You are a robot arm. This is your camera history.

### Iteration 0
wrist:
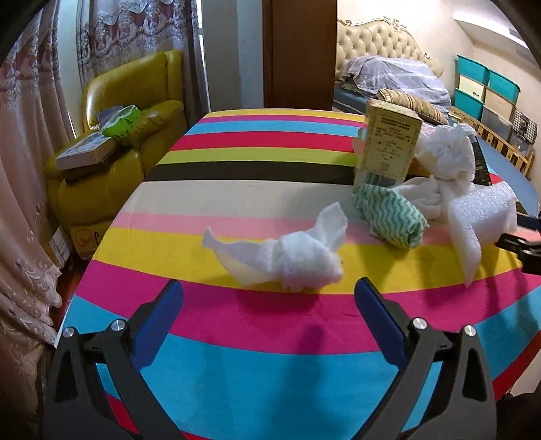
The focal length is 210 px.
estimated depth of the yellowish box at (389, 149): 6.4 in
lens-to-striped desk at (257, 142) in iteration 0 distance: 12.5 in

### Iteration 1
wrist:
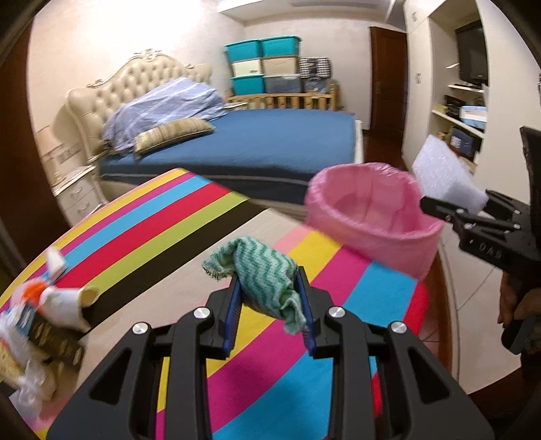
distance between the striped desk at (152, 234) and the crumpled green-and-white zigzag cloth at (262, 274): 10.0 in
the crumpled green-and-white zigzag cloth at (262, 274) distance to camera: 4.0 in
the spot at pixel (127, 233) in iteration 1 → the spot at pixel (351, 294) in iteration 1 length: 13.2 in
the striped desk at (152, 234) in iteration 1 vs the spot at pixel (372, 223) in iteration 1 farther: the spot at pixel (372, 223) in iteration 1

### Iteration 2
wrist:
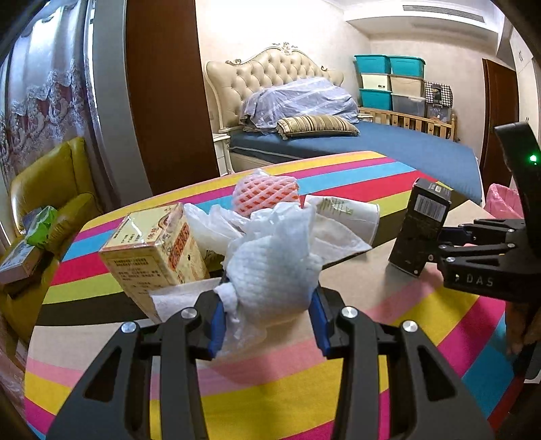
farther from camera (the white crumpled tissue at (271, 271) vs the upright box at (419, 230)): the upright box

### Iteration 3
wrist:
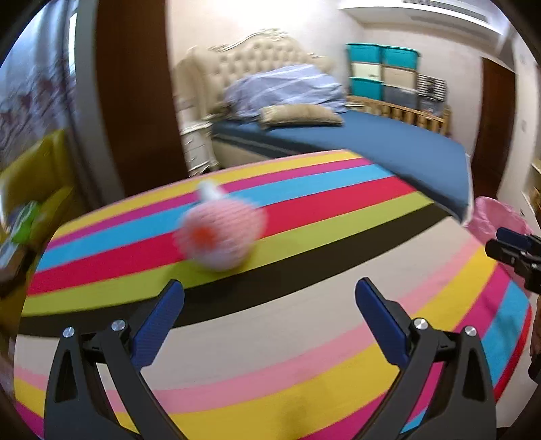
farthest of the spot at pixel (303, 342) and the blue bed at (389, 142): the blue bed at (389, 142)

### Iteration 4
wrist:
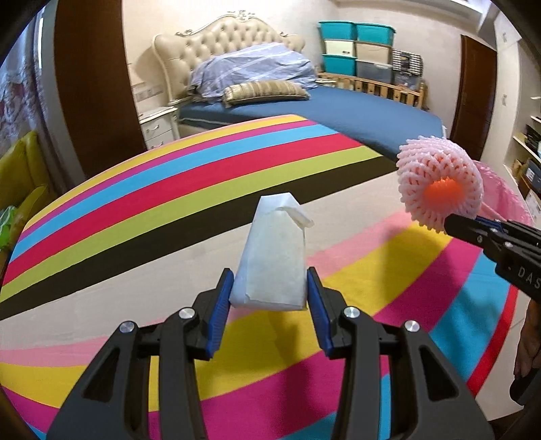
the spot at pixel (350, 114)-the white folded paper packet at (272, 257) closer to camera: the white folded paper packet at (272, 257)
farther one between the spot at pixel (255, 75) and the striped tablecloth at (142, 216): the spot at pixel (255, 75)
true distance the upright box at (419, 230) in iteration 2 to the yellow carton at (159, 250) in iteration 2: 7.5 in
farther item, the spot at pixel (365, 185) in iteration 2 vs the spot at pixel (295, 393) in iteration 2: the spot at pixel (365, 185) in iteration 2
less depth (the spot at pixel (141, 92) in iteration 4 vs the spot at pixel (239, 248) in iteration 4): the spot at pixel (239, 248) in iteration 4
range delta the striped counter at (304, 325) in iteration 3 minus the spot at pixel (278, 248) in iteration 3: -3.0 in
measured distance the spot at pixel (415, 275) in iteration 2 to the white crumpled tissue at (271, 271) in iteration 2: 6.3 in
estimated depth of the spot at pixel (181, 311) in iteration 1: 7.2 in
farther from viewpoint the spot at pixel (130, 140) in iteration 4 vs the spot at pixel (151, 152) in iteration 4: the spot at pixel (130, 140) in iteration 4
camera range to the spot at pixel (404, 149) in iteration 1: 90.5 in
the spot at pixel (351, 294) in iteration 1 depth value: 7.5 in
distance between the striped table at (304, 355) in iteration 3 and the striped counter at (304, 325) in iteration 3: 1.1 in
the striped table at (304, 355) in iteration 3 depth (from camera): 5.5 in
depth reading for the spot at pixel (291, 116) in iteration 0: 16.3 in
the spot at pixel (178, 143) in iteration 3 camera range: 25.1 in
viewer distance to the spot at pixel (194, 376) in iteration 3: 4.9 in
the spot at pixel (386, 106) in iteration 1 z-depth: 111.3 in
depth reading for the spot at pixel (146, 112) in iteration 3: 20.3 in
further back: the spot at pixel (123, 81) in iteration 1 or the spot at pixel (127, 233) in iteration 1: the spot at pixel (123, 81) in iteration 1
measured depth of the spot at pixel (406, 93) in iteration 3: 81.8 in
